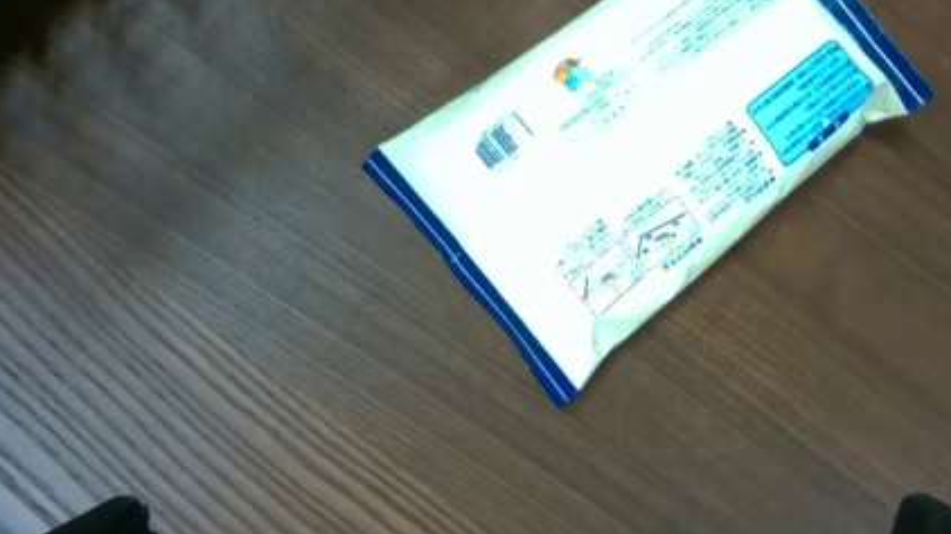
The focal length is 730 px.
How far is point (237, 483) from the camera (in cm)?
30.5
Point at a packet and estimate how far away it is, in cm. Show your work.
Position in the image: (584, 179)
Edge pixels: (566, 28), (737, 238)
Apparent size = √((737 − 566)² + (238 − 28)²) = 271 px
Real size ≈ 12.3 cm
Distance from the camera = focal length × real size / apparent size = 730 × 12.3 / 271 = 33.1 cm
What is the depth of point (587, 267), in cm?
32.1
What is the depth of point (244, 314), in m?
0.32
